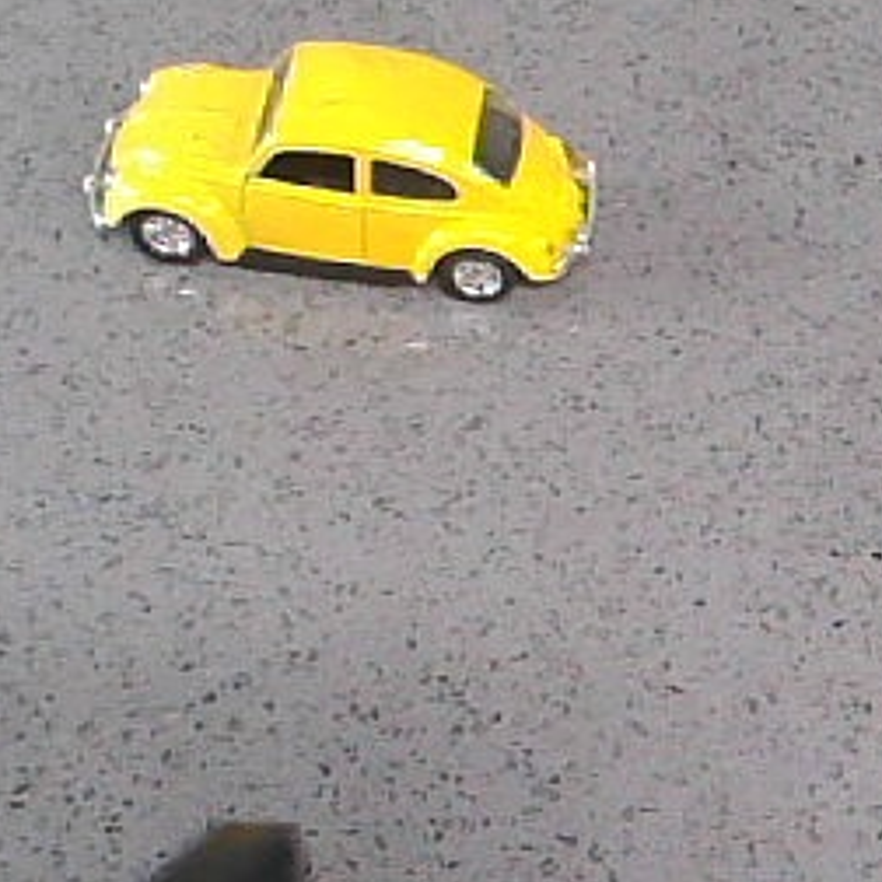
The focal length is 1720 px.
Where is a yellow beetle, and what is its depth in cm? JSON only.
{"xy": [348, 152], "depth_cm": 36.4}
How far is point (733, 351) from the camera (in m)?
0.390
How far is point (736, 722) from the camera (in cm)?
33.4
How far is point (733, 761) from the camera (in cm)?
32.9
